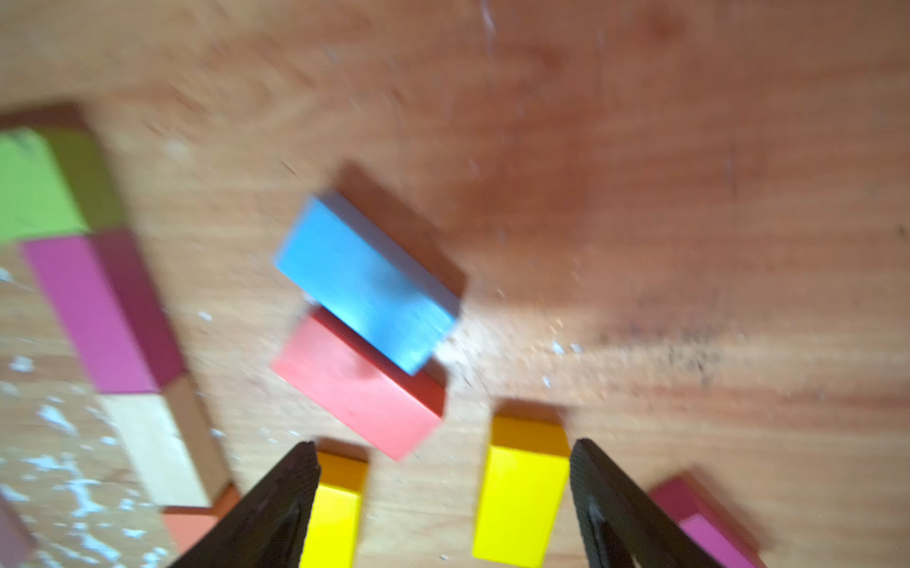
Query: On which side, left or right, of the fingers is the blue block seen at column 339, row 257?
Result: left
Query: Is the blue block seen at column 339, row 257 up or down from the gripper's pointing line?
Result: Up.
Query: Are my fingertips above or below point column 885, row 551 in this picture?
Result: Above.
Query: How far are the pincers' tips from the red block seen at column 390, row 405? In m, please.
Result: 0.031 m.
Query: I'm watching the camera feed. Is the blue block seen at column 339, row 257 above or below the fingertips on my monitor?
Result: Above.
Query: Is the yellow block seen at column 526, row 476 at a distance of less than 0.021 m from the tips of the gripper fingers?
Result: no
